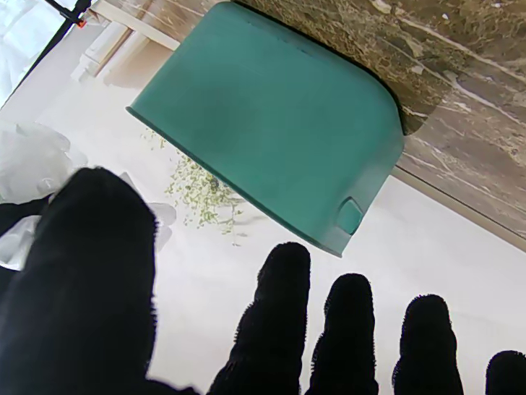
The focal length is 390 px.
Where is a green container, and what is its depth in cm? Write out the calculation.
Location: (277, 113)
Edge pixels: (230, 186), (328, 50)
Size in pixels = sqrt((328 - 230)**2 + (186 - 50)**2) = 168 px
Real size ~ 14.5 cm
Depth = focal length * real size / size in pixels = 390 * 14.5 / 168 = 33.7 cm
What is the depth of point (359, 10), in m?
0.264
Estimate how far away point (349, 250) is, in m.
0.648
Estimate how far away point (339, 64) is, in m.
0.337
